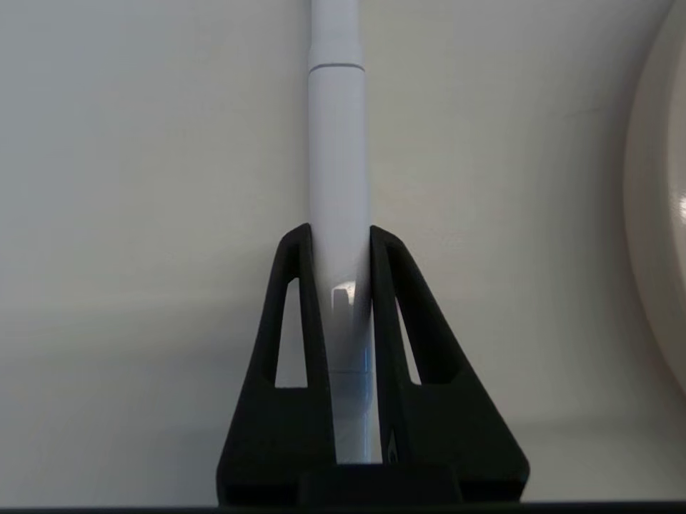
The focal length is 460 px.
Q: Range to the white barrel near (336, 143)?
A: Close to 121 mm.
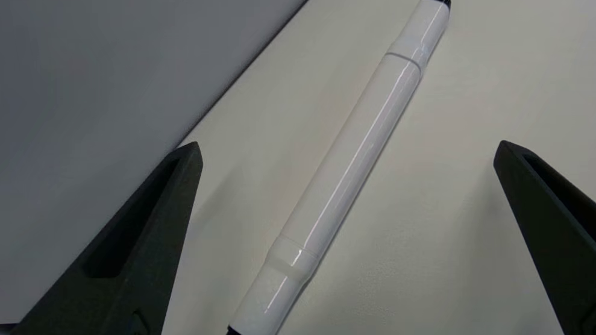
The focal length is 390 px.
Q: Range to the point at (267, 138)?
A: Close to 164 mm.
